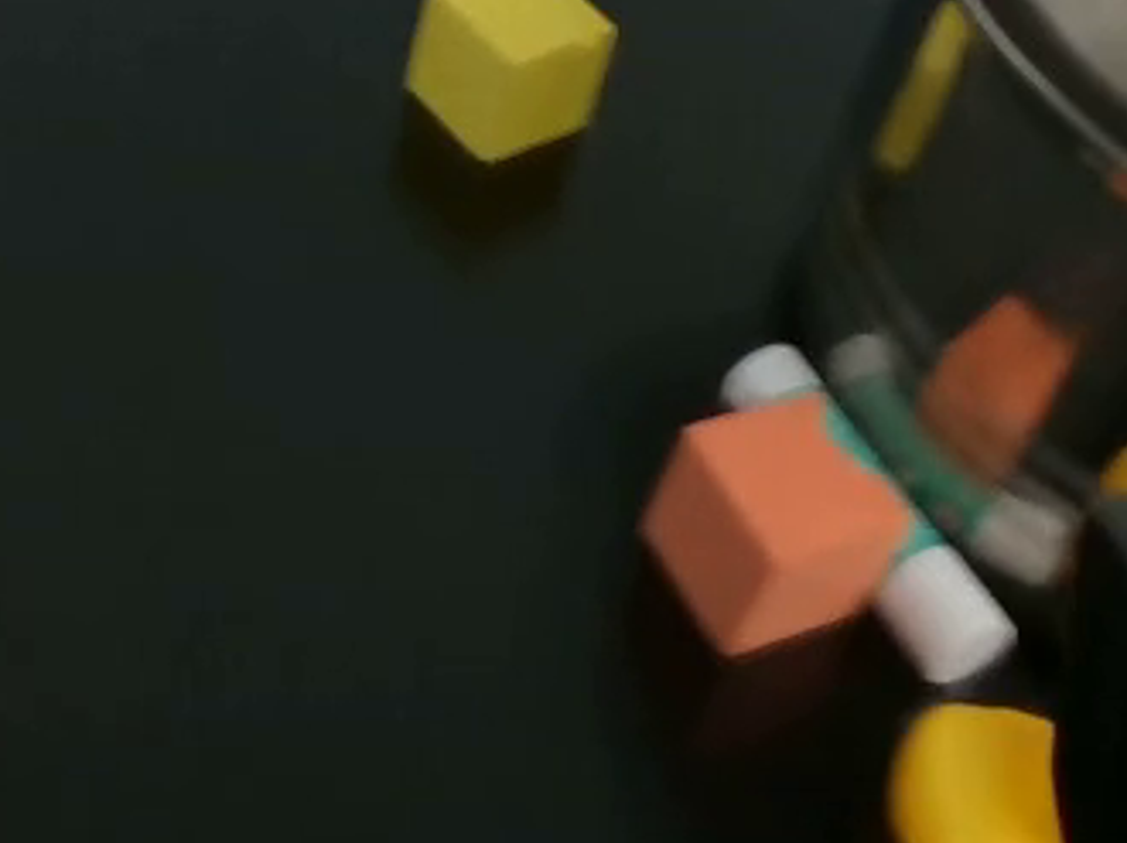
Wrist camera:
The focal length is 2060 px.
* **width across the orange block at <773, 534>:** 1.9 in
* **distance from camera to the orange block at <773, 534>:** 16.6 in
